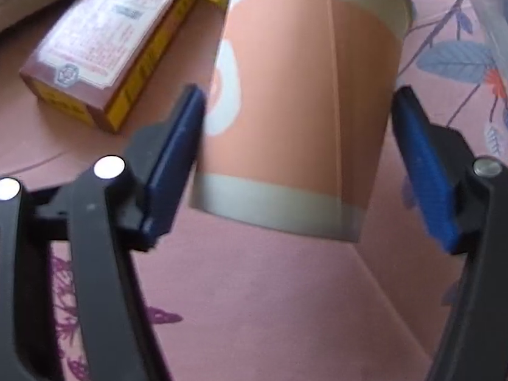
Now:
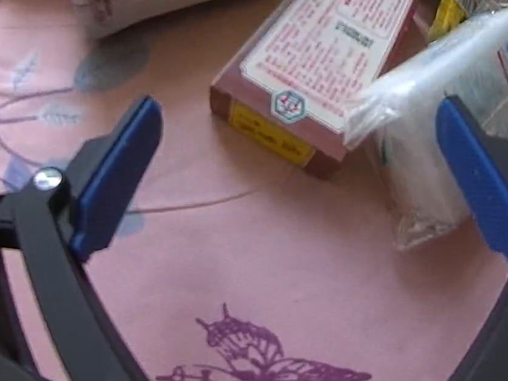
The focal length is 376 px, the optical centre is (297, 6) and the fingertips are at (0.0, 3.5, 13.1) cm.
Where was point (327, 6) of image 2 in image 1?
out of view
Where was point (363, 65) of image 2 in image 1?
[129, 33]
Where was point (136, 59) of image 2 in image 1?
out of view
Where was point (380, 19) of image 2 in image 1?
out of view
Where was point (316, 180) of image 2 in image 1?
[110, 136]
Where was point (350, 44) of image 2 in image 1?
[121, 19]
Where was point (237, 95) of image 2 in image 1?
[34, 75]
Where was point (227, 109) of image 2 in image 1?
[36, 89]
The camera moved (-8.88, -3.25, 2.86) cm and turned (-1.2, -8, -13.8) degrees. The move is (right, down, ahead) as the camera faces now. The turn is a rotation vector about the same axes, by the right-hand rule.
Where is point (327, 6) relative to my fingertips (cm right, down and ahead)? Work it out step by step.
Match in image 1: out of view, so can't triangulate
Depth ≈ 17.9 cm
Right of the camera = (x - centre x) · depth / focal length = (327 - 297) · 17.9 / 376 = 1.4 cm
Down from the camera = (y - centre y) · depth / focal length = (6 - 6) · 17.9 / 376 = 0.0 cm
From the fingertips = (right, down, depth) - fingertips = (1.4, 0.0, 17.9) - (0.0, 3.5, 13.1) = (1.4, -3.5, 4.8) cm
If I closed now, would that point be between the fingertips? no
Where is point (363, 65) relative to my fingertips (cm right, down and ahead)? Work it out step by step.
Match in image 1: (129, 33)
Lens distortion: too large to triangulate
Depth ≈ 15.9 cm
Right of the camera = (x - centre x) · depth / focal length = (363 - 297) · 15.9 / 376 = 2.8 cm
Down from the camera = (y - centre y) · depth / focal length = (65 - 6) · 15.9 / 376 = 2.5 cm
From the fingertips = (right, down, depth) - fingertips = (2.8, 2.5, 15.9) - (0.0, 3.5, 13.1) = (2.8, -1.0, 2.8) cm
If I closed now, would that point be between the fingertips? no
